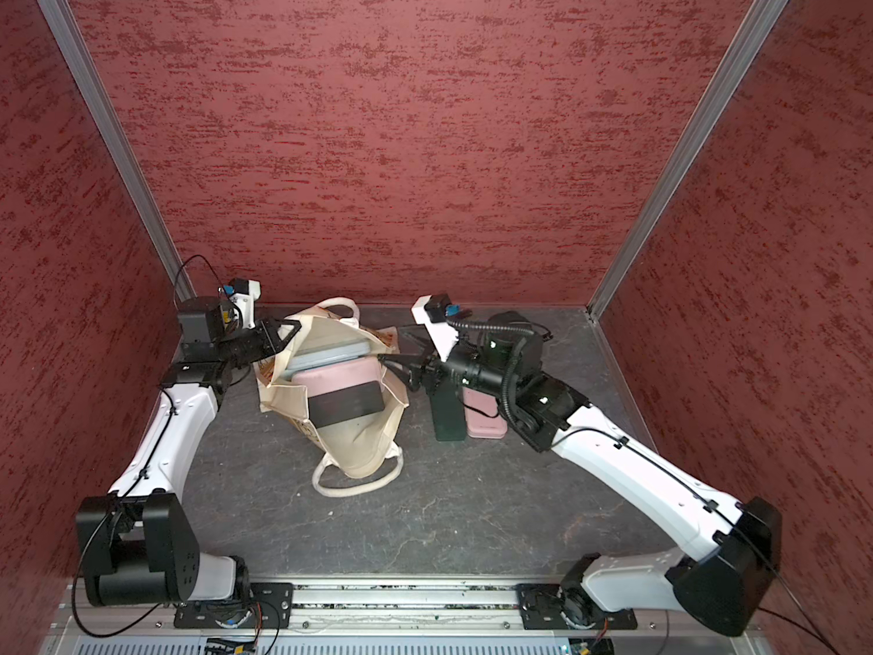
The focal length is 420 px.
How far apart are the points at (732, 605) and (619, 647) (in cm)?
42.4
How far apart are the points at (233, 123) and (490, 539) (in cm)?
98.6
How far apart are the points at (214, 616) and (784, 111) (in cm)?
125.5
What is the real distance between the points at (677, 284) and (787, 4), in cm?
49.1
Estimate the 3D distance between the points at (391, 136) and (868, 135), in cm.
72.5
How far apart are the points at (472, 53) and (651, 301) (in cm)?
70.4
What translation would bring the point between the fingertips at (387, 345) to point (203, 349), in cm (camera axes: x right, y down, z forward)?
-27.7, 0.7, -4.6
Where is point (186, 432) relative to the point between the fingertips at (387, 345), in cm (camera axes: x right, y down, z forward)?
-25.0, 10.7, -16.2
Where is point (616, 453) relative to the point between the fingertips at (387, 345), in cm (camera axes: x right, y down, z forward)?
25.3, 12.3, -20.0
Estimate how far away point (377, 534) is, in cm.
83.9
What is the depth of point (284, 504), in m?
0.871
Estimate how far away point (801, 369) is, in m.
0.669
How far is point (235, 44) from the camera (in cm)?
75.5
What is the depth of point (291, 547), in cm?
82.0
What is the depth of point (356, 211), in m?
1.017
